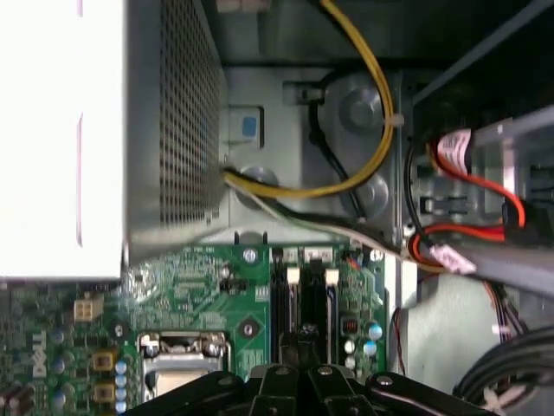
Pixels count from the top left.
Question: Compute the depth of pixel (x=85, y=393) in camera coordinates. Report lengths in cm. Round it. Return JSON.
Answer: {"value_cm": 20}

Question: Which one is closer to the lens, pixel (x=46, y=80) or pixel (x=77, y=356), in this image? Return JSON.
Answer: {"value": "pixel (x=46, y=80)"}

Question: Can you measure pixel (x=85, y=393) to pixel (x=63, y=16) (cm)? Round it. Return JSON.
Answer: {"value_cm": 21}

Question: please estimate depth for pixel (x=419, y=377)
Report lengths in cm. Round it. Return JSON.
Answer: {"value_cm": 22}

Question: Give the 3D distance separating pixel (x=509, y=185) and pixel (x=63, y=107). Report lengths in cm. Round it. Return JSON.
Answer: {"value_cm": 24}

